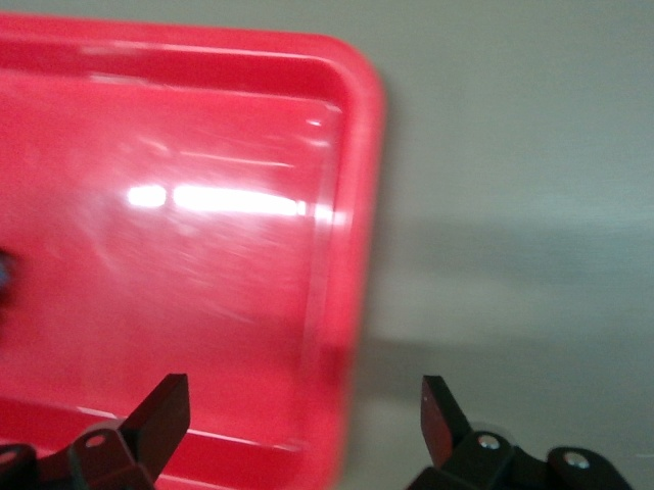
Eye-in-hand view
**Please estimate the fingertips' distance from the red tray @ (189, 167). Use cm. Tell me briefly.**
Roughly 15.8 cm.

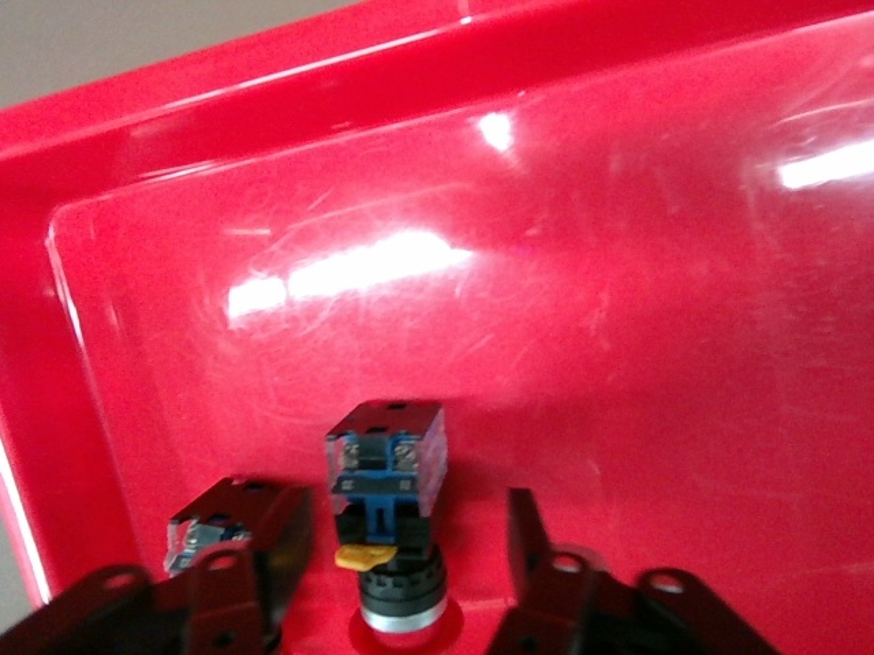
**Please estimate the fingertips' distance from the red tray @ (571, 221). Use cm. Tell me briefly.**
Roughly 10.9 cm.

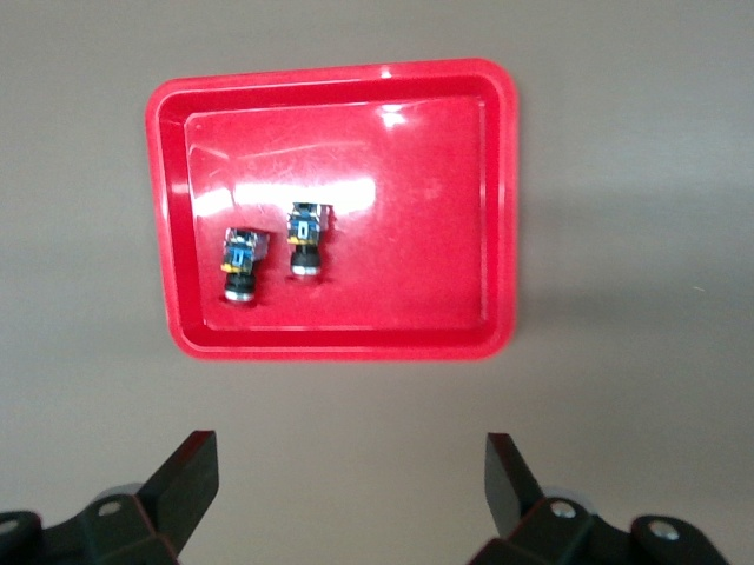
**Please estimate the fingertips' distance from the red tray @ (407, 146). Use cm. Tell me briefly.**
Roughly 32.6 cm.

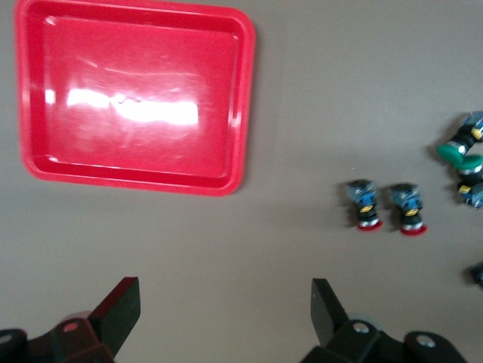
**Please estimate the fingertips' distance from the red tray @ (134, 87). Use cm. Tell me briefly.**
Roughly 38.1 cm.

